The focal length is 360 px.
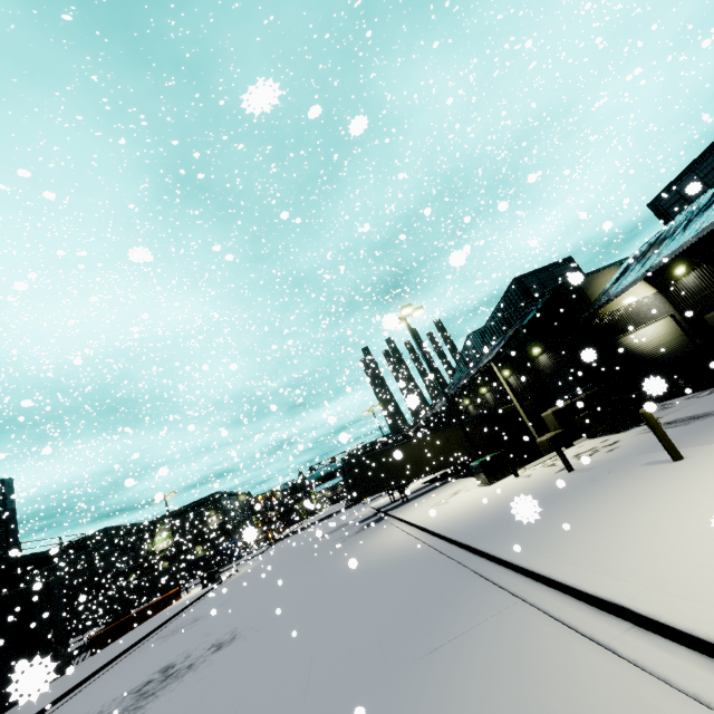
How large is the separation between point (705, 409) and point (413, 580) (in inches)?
445

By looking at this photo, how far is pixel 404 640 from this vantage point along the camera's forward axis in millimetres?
6078

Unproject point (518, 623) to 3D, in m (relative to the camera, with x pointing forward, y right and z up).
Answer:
(5.04, 2.28, -3.76)

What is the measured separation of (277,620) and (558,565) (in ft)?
31.0

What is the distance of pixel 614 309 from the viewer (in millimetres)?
21203

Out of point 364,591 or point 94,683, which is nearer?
point 364,591

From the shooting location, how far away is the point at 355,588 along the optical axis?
10.7 m

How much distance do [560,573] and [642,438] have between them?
9566 millimetres

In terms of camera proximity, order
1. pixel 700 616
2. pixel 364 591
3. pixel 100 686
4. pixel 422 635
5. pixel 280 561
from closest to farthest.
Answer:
pixel 700 616 < pixel 422 635 < pixel 364 591 < pixel 100 686 < pixel 280 561

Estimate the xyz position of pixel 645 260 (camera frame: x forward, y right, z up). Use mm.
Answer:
(17859, 14427, 4828)

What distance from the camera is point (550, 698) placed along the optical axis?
3.53 meters

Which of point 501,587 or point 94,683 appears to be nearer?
point 501,587

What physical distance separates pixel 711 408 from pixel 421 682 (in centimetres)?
1310

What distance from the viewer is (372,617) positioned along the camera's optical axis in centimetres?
781

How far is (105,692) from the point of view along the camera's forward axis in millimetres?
12383

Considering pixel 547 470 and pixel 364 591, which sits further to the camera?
pixel 547 470

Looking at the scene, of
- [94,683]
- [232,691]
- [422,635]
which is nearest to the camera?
[422,635]

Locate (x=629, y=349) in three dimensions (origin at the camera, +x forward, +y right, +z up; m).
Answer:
(20.52, 15.68, 0.42)

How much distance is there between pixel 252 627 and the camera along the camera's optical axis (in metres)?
11.8

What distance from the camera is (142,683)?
37.0 ft

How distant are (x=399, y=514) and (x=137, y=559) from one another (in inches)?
3034

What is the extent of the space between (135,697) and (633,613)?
1309 cm

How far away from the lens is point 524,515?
58.4 inches
